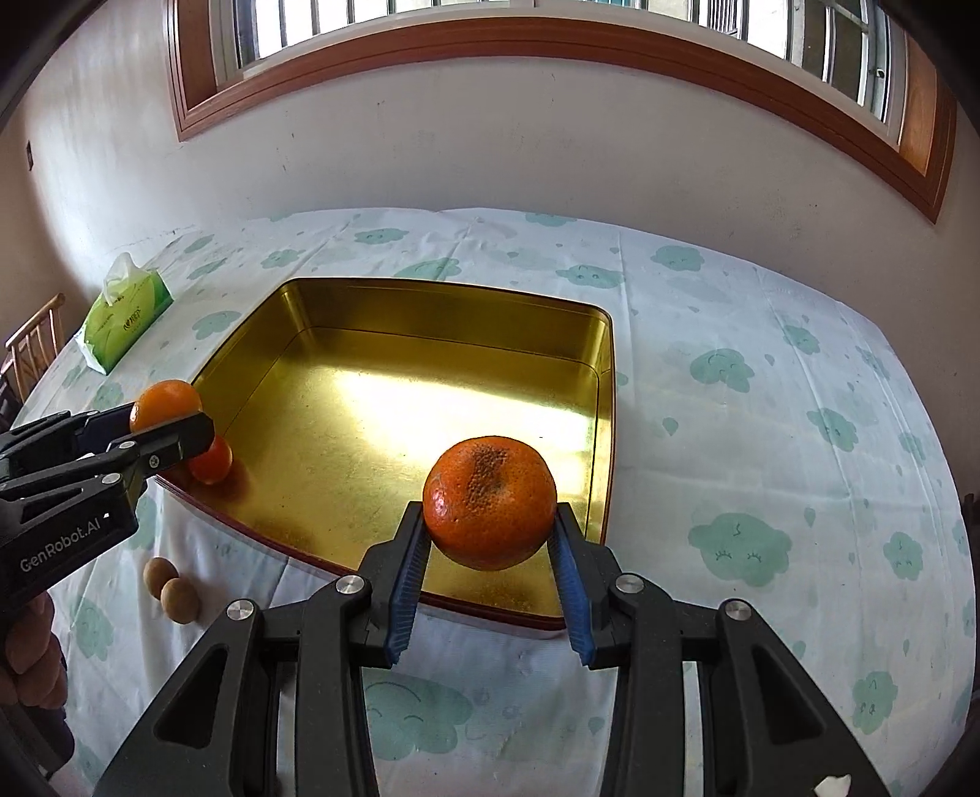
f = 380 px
Q1. Give an estimate of the distance between the scarred orange at pixel (488, 493) and the smooth orange at pixel (171, 400).
A1. 144mm

Q2. Would a ruler show the scarred orange at pixel (488, 493) as wider than 20mm? True or false?
A2. true

Q3. Camera distance of the smooth orange at pixel (171, 400)?
A3. 123mm

